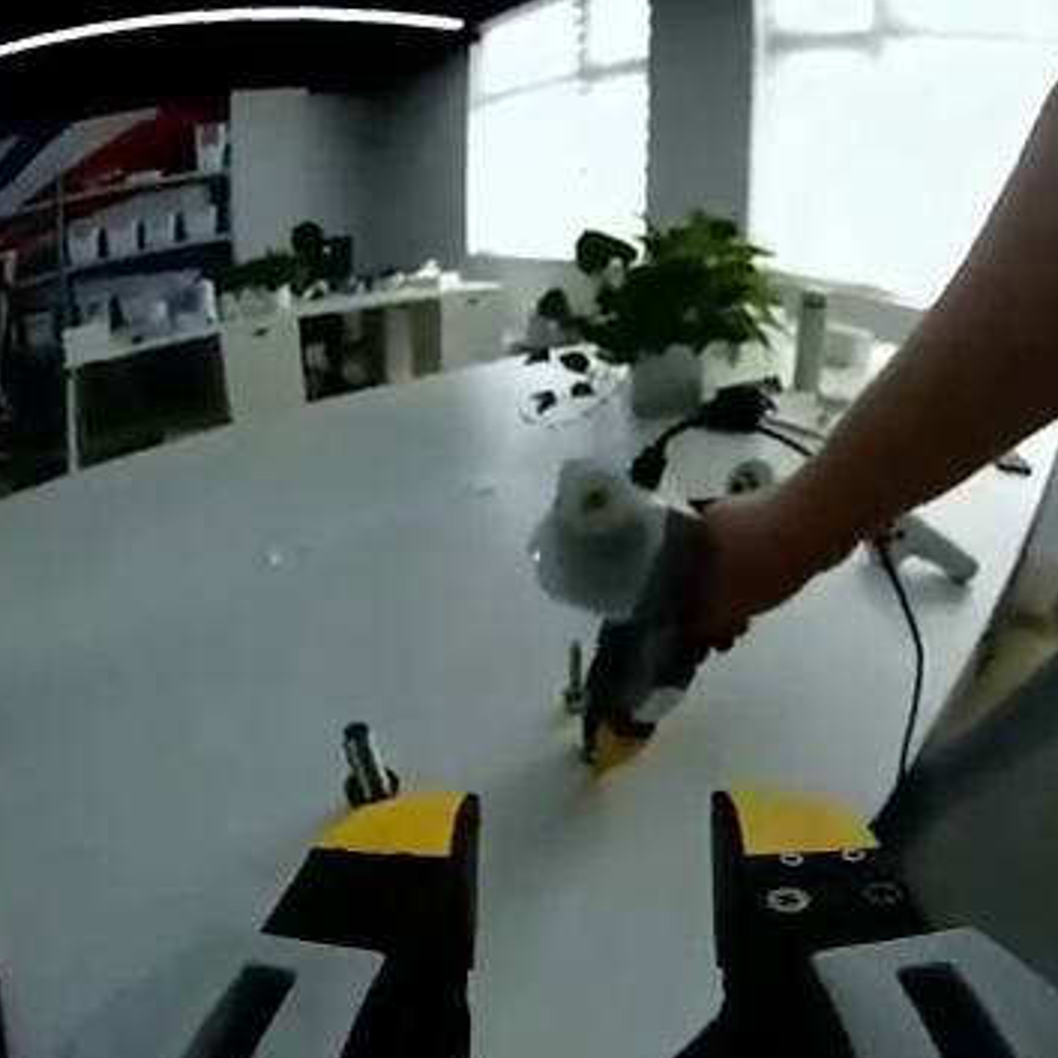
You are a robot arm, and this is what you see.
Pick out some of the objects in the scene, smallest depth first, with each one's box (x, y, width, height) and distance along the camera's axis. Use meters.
1. silver metal cylinder: [342, 722, 51, 81], 0.323 m
2. green potted plant: [569, 210, 210, 207], 0.982 m
3. white cabinet: [222, 312, 84, 111], 2.733 m
4. green potted plant: [225, 249, 81, 63], 3.002 m
5. white cabinet: [441, 288, 63, 81], 3.349 m

